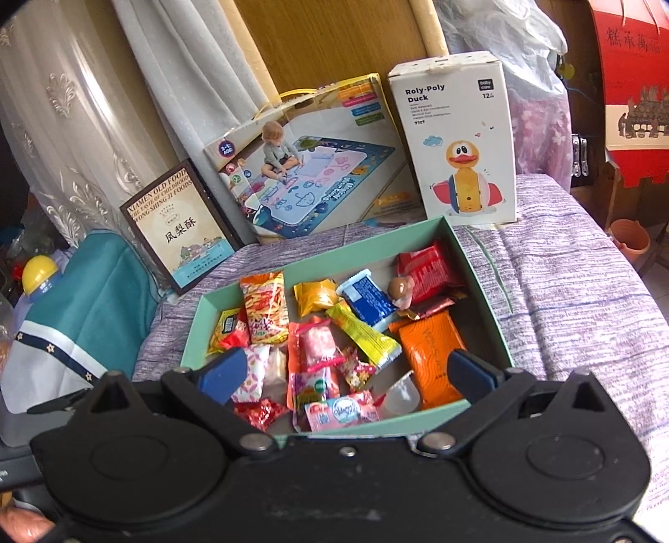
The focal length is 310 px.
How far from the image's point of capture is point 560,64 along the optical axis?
43.9 cm

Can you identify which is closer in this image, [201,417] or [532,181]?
[201,417]

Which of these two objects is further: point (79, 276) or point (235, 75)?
point (79, 276)

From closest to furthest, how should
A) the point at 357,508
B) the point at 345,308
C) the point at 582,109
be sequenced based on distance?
the point at 357,508, the point at 345,308, the point at 582,109

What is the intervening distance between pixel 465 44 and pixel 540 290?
16.22 inches

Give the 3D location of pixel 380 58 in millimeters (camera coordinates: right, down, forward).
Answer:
(53, -339, 395)

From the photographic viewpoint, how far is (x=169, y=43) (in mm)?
333

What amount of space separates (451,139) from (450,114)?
36mm

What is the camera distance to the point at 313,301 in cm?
39.5

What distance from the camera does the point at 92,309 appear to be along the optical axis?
0.431 meters

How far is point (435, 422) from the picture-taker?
242mm

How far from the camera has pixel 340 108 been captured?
1.337 feet

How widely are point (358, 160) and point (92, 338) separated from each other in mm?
564

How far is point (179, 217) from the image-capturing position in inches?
20.87

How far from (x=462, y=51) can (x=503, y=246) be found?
13.28 inches

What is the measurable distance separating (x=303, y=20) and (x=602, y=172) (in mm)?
770

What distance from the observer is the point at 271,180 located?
1.618 feet

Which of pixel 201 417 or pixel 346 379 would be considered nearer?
pixel 201 417

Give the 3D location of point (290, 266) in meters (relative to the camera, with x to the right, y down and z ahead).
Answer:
(-0.076, -0.014, 0.421)

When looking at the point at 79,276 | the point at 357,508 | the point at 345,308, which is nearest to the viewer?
the point at 357,508

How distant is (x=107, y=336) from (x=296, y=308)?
1.285 ft

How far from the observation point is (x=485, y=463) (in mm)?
46

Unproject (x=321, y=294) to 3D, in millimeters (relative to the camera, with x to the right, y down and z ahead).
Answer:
(-32, 23, 400)
